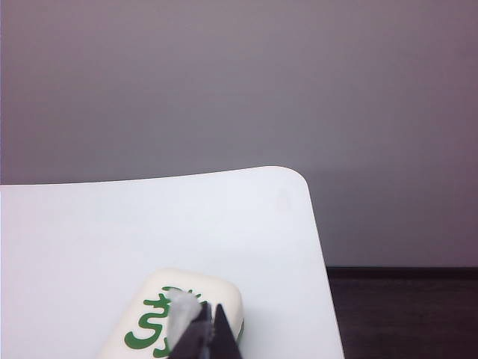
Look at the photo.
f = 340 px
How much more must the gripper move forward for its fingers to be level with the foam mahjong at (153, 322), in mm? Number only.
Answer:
91
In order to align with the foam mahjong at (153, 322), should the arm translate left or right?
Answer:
left
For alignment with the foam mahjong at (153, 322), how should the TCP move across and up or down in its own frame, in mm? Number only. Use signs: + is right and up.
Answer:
-57, -134
